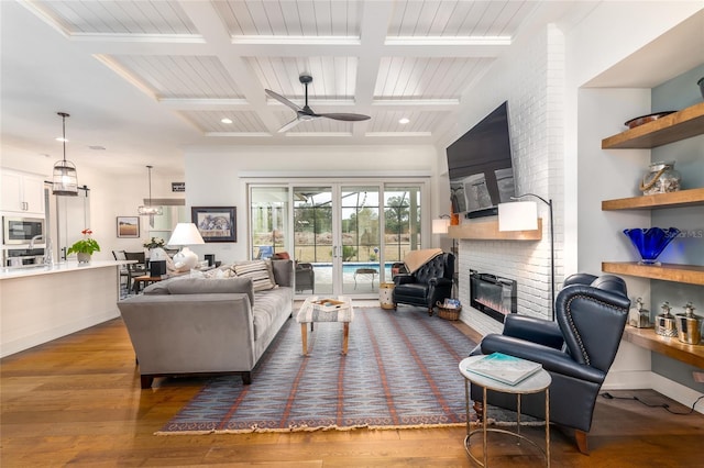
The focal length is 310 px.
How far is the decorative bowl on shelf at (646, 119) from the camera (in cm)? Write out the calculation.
Opposite edges: (625, 127), (675, 110)
Real size ≈ 36.4 cm
Apparent size = sqrt((675 - 625)^2 + (127 - 110)^2) = 53 px
Distance = focal length * real size / apparent size = 310 * 36.4 / 53 = 212.9 cm
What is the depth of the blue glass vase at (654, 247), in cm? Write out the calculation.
Opposite edges: (624, 234), (680, 231)
Real size ≈ 40.1 cm
Apparent size = sqrt((680 - 624)^2 + (234 - 231)^2) = 56 px
Distance = focal length * real size / apparent size = 310 * 40.1 / 56 = 222.0 cm
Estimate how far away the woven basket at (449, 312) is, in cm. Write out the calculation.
Opposite edges: (437, 311), (460, 314)
Real size ≈ 33.3 cm
Apparent size = sqrt((460 - 437)^2 + (314 - 311)^2) = 23 px
Distance = focal length * real size / apparent size = 310 * 33.3 / 23 = 448.8 cm
